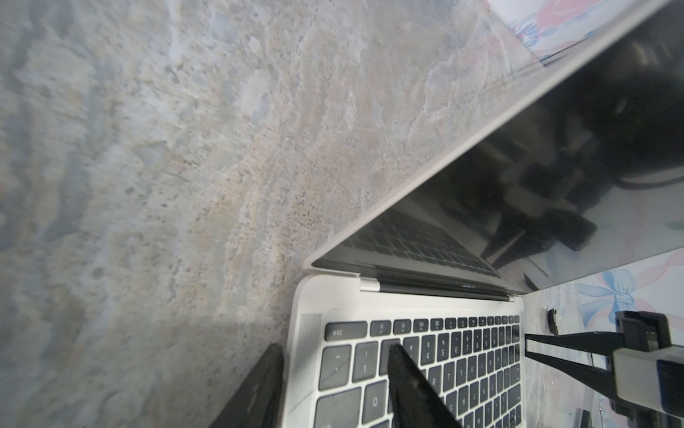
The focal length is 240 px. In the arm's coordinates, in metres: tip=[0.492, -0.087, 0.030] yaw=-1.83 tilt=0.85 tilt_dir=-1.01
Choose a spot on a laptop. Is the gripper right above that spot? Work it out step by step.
Laptop: pixel (511, 219)
Spot straight below the gripper: (323, 345)
Error right in the image ≈ 0.046 m
Error up in the image ≈ 0.048 m
Image right, in the arm's axes = (cos(yaw), sin(yaw)) = (cos(-1.83), sin(-1.83)) = (-0.256, -0.967)
Image up, in the arm's axes = (-sin(yaw), cos(yaw)) = (0.967, -0.256)
Move = error right × image right + error up × image up = 0.046 × (-0.256, -0.967) + 0.048 × (0.967, -0.256) = (0.035, -0.057) m
New position = tip + move = (0.492, -0.087) + (0.035, -0.057) = (0.527, -0.144) m
Length of the move = √(0.035² + (-0.057)²) = 0.067 m
Lined up (within 0.02 m)? 0.067 ≥ 0.02, so no
